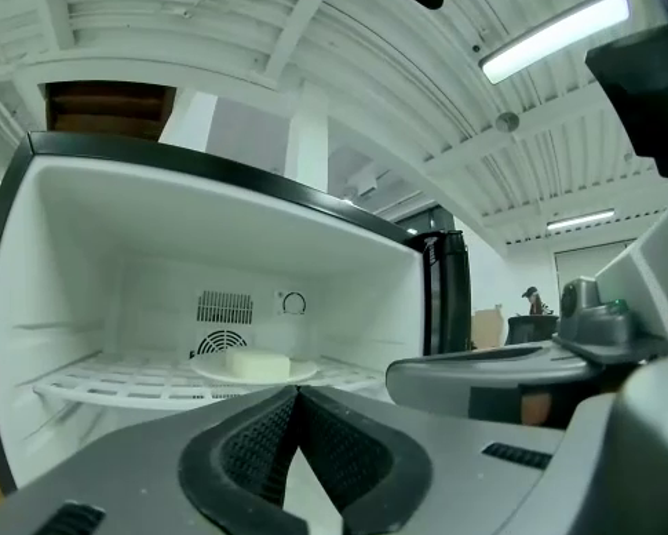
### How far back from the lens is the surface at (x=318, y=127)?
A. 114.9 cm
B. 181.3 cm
B. 181.3 cm

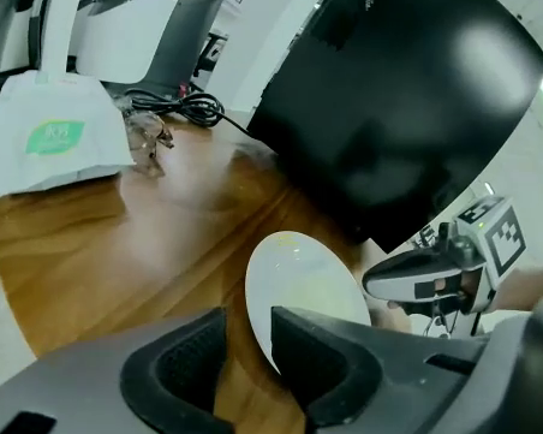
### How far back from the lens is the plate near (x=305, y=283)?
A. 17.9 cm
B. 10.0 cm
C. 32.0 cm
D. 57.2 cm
A. 17.9 cm

